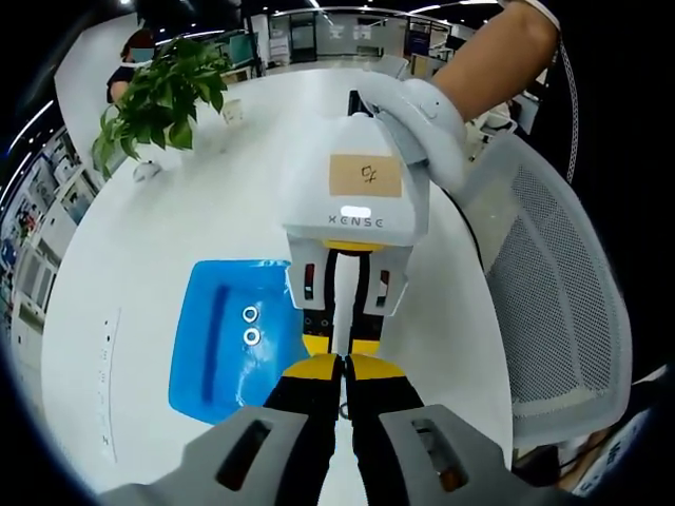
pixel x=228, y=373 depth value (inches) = 8
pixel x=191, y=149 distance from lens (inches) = 15
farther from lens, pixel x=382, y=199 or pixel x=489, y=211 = pixel x=489, y=211
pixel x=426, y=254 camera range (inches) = 11
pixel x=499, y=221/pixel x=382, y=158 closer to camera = pixel x=382, y=158
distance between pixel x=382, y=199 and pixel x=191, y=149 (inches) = 20
